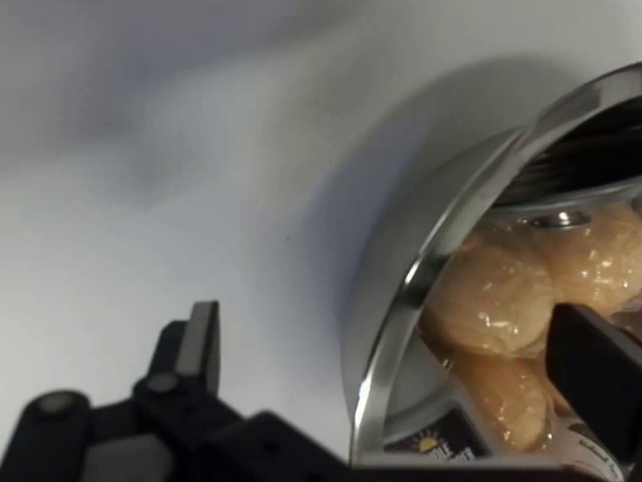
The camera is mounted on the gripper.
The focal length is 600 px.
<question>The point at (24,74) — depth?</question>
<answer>198 mm from the camera.</answer>
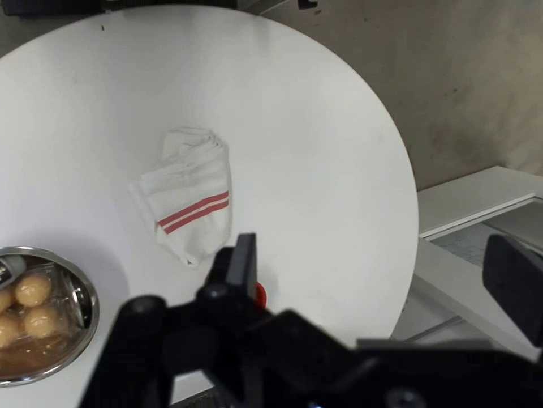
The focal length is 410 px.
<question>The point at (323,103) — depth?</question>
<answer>715 mm from the camera.</answer>
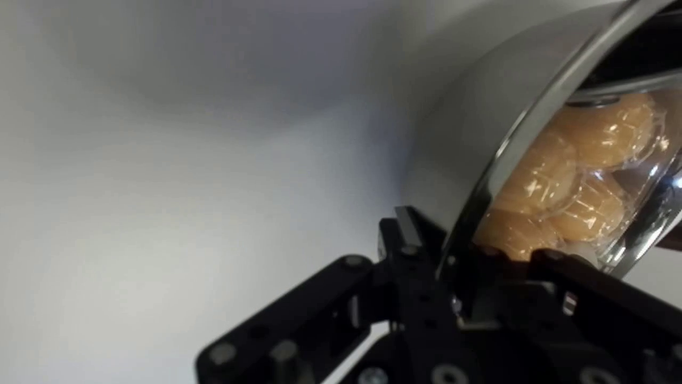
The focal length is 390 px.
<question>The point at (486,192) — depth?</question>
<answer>121 mm from the camera.</answer>
